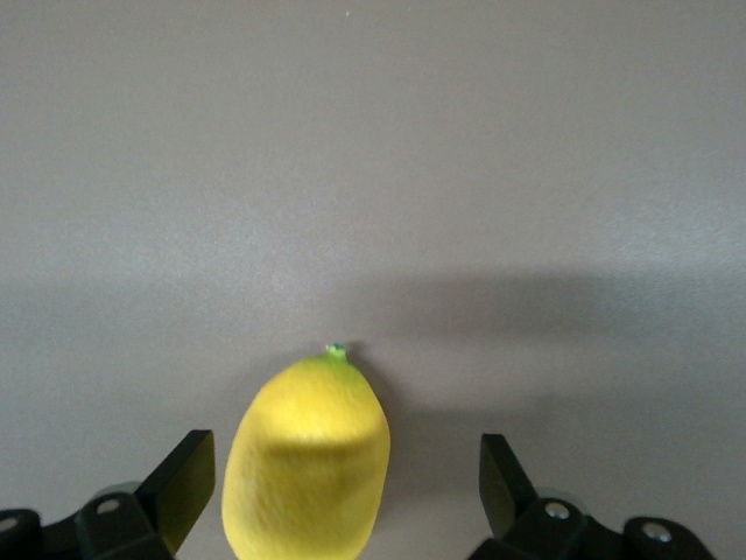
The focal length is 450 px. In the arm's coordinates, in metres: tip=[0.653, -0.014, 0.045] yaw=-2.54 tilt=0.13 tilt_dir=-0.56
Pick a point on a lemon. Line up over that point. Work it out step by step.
Lemon: pixel (307, 467)
Spot straight below the gripper: (348, 456)
Offset right in the image ≈ -0.014 m
Offset up in the image ≈ -0.001 m
Image right, in the arm's axes = (cos(yaw), sin(yaw)) = (cos(-2.54), sin(-2.54)) = (-0.824, -0.566)
Image up, in the arm's axes = (-sin(yaw), cos(yaw)) = (0.566, -0.824)
Move = offset right · image right + offset up · image up = -0.014 · (-0.824, -0.566) + (-0.001) · (0.566, -0.824) = (0.011, 0.009) m
New position = tip + move = (0.653, -0.014) + (0.011, 0.009) = (0.664, -0.005) m
Length of the move = √(0.011² + 0.009²) = 0.014 m
Already lined up (within 0.02 m)? 0.014 < 0.02, so yes
